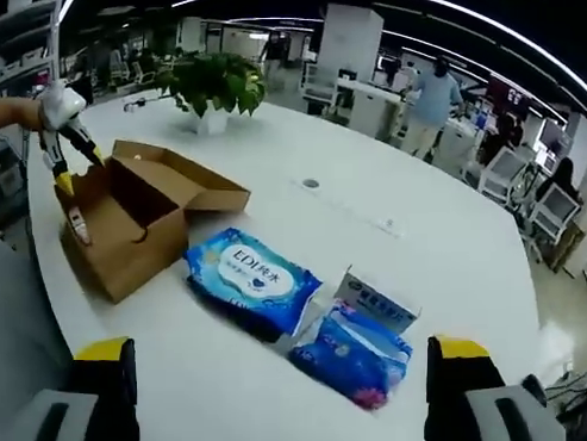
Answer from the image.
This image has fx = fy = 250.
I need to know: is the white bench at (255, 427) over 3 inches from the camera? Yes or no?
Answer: yes
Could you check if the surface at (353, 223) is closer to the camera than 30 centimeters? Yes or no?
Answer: no
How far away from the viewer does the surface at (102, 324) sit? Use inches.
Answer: 9.8 inches
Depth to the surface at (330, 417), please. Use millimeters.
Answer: 221 millimeters
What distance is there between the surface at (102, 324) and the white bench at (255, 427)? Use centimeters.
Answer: 24.2 centimeters
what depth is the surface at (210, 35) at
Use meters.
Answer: 5.043 meters
